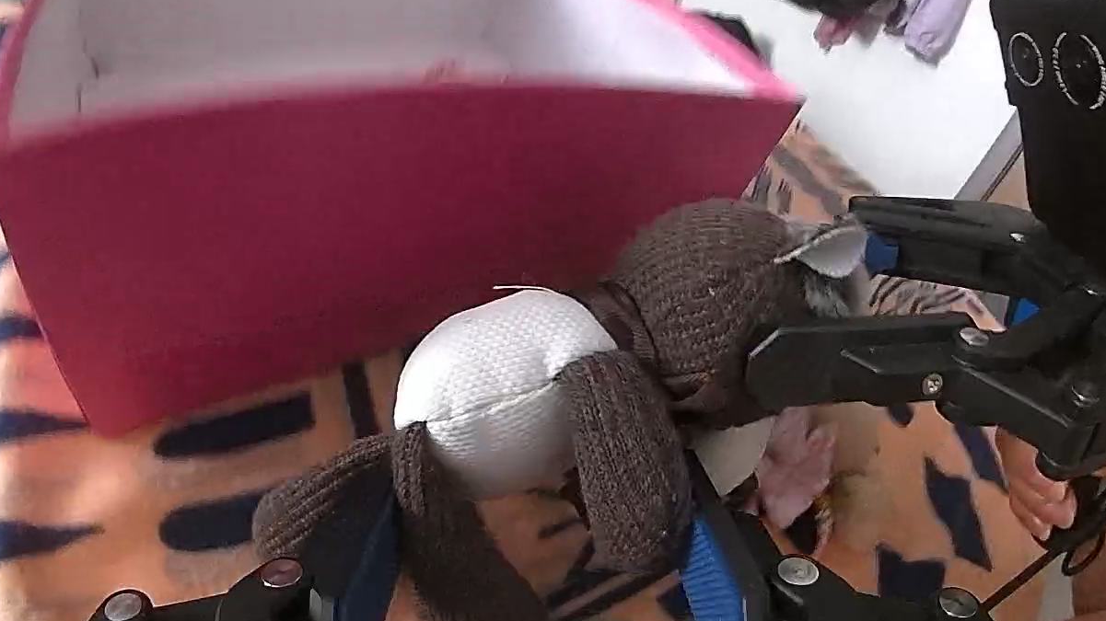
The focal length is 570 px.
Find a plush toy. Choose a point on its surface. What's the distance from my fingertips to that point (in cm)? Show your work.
Where the fingertips would meet: pixel (540, 466), depth ≈ 13.1 cm
Plush toy: pixel (535, 386), depth ≈ 10.1 cm
Forward = object depth - fingertip depth = 10.1 - 13.1 = -3.0 cm
Right of the fingertips ≈ -0.1 cm
Down from the fingertips ≈ -2.3 cm
Straight-line distance = √(forward² + right² + down²) = √((-3.0)² + (-0.1)² + (-2.3)²) = 3.8 cm
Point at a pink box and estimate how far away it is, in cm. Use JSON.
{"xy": [273, 137], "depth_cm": 9.9}
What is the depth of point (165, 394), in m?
0.134
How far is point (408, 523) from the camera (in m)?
0.096
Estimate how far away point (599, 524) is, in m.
0.092
